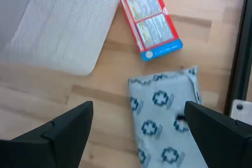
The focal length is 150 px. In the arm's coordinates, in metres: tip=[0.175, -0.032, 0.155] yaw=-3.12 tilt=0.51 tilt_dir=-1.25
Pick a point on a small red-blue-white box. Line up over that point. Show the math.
Small red-blue-white box: at (150, 25)
Spot straight below the gripper: (149, 106)
Gap right in the picture ≈ 0.004 m
Gap up in the picture ≈ 0.145 m
Picture right, in the arm's axes = (cos(yaw), sin(yaw)) = (cos(-3.12), sin(-3.12)) = (-1.000, -0.022)
Picture up, in the arm's axes = (-sin(yaw), cos(yaw)) = (0.022, -1.000)
Move = gap right × picture right + gap up × picture up = 0.004 × (-1.000, -0.022) + 0.145 × (0.022, -1.000) = (-0.001, -0.145) m
Goal = tip + move = (0.175, -0.032) + (-0.001, -0.145) = (0.174, -0.177) m
Length of the move = √((-0.001)² + (-0.145)²) = 0.145 m
Lined up to begin with (within 0.02 m)? 0.145 ≥ 0.02, so no
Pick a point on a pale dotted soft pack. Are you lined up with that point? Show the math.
Pale dotted soft pack: at (167, 112)
Spot straight below the gripper: (149, 106)
Gap right in the picture ≈ 0.028 m
Gap up in the picture ≈ -0.010 m
Picture right, in the arm's axes = (cos(yaw), sin(yaw)) = (cos(-3.12), sin(-3.12)) = (-1.000, -0.022)
Picture up, in the arm's axes = (-sin(yaw), cos(yaw)) = (0.022, -1.000)
Move = gap right × picture right + gap up × picture up = 0.028 × (-1.000, -0.022) + (-0.010) × (0.022, -1.000) = (-0.028, 0.009) m
Goal = tip + move = (0.175, -0.032) + (-0.028, 0.009) = (0.147, -0.023) m
Length of the move = √((-0.028)² + 0.009²) = 0.029 m
Lined up (within 0.02 m)? 0.029 ≥ 0.02, so no
